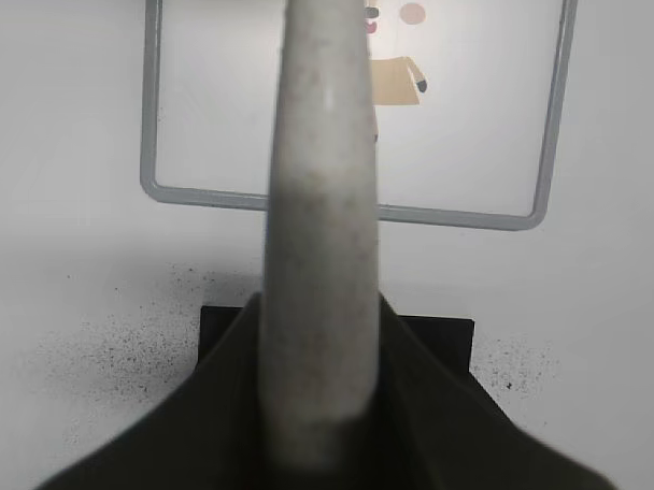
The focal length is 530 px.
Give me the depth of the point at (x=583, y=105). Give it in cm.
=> 28.9 centimeters
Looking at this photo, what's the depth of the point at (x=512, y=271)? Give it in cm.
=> 30.5 centimeters
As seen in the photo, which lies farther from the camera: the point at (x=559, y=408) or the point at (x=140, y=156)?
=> the point at (x=559, y=408)
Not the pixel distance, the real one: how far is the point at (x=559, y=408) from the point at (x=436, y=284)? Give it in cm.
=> 10.8 centimeters
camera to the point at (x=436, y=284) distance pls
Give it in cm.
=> 30.4 centimeters
